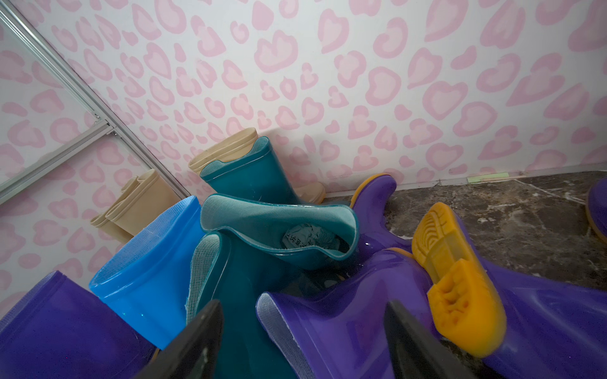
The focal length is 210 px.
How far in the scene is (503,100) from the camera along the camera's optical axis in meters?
0.40

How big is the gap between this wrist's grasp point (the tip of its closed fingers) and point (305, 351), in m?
0.12

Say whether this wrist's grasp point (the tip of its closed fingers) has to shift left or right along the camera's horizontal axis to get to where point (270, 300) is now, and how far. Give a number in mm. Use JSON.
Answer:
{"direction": "left", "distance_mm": 33}

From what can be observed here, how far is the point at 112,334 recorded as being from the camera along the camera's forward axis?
410 mm

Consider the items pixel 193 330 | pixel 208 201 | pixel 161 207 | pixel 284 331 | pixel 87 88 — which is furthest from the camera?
pixel 87 88

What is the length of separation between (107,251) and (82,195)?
0.17 m

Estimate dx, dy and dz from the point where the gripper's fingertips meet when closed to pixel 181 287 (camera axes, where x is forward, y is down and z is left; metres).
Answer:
(0.106, 0.035, 0.114)

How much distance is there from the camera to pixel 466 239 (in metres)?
0.26

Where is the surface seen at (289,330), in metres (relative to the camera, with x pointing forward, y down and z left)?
(0.194, 0.119, 0.010)

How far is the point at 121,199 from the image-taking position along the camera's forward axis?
1.682ft

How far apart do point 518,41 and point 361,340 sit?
0.48 metres

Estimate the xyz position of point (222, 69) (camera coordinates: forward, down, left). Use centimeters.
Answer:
(49.8, -26.6, 18.5)

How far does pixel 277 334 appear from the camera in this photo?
21.1 cm

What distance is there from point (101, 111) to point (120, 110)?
0.170ft

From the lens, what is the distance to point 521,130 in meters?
0.42

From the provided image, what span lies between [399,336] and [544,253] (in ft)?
1.49

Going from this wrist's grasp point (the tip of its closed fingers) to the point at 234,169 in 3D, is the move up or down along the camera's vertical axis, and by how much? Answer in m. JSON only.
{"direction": "up", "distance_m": 0.088}

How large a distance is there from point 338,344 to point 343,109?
0.43m

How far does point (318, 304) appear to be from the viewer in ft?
0.84

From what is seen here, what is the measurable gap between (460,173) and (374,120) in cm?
24.9

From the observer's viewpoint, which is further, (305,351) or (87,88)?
(87,88)

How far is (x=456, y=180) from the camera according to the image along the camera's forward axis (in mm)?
513

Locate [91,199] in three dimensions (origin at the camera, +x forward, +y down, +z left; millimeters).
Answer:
(634, 25, 628)

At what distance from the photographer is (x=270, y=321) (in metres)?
0.22

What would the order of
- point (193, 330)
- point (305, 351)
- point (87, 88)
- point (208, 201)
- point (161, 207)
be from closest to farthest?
point (193, 330) → point (305, 351) → point (208, 201) → point (161, 207) → point (87, 88)

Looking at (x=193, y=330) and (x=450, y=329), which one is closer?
(x=193, y=330)

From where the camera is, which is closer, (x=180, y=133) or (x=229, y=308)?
(x=229, y=308)
